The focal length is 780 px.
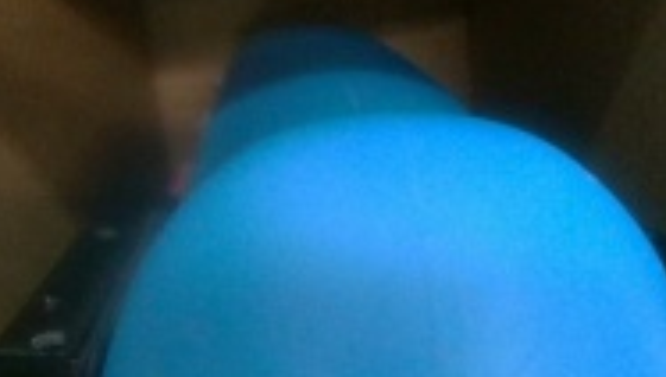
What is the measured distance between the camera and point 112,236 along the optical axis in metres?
0.102

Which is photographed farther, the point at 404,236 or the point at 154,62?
the point at 154,62

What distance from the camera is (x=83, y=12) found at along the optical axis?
0.572 feet

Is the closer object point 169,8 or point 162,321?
point 162,321

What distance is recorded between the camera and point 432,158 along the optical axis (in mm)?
70

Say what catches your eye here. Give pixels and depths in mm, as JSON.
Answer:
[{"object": "blue bottle", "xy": [393, 360], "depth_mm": 61}]

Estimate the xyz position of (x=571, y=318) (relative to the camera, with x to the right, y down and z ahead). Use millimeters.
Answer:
(20, 11, 65)

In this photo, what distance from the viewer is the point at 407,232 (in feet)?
0.214

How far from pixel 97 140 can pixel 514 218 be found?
12.8 centimetres

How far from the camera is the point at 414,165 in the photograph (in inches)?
2.71

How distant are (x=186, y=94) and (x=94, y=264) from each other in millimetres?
150

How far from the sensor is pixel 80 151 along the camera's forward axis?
0.161 m

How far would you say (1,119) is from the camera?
0.126m

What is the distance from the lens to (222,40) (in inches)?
9.09

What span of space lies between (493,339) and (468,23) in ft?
0.596

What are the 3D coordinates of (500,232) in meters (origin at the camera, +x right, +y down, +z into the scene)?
(0.014, 0.004, 0.066)
